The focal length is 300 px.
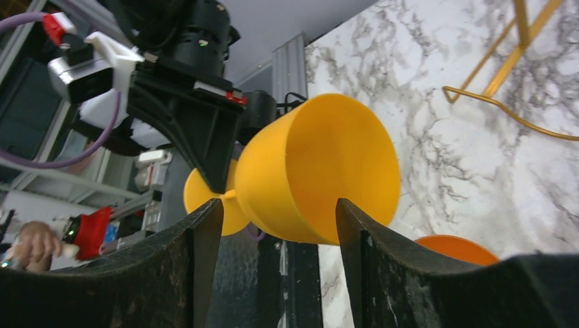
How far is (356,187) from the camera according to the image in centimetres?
19.7

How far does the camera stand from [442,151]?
393mm

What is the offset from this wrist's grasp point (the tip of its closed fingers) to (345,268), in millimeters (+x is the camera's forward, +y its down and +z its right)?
(-31, 22, 27)

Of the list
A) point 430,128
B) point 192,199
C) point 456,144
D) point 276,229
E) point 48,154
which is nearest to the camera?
point 276,229

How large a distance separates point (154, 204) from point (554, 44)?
882mm

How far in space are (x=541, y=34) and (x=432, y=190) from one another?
0.236 meters

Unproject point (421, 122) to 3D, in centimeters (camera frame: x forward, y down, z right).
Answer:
(42.6, -6.2, 18.8)

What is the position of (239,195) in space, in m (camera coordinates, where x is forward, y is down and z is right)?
(0.185, 0.019, -0.032)

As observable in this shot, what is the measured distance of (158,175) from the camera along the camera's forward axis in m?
0.853

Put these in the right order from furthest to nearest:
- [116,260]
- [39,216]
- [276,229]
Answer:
[39,216], [276,229], [116,260]

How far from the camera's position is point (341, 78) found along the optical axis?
0.559 m

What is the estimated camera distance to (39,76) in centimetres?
177.3

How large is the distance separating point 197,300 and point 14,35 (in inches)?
95.86

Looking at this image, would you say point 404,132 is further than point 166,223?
No

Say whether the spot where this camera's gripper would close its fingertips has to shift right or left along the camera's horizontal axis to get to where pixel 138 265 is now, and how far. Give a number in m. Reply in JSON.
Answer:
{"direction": "left", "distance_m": 0.030}

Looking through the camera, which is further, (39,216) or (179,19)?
(39,216)

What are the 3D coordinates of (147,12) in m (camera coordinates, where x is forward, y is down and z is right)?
(0.273, -0.142, -0.134)

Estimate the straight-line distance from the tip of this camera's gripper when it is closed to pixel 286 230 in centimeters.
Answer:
2.2

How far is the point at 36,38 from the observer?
1833 mm

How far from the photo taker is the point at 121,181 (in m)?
2.096

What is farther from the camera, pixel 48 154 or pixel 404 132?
pixel 48 154

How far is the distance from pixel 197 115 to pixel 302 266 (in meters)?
0.301

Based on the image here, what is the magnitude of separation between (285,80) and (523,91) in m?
0.438

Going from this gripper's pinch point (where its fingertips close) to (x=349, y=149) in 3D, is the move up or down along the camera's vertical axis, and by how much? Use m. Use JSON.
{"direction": "up", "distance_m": 0.029}

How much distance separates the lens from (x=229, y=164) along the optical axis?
282 millimetres

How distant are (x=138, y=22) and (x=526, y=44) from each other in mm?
412

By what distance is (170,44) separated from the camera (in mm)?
293
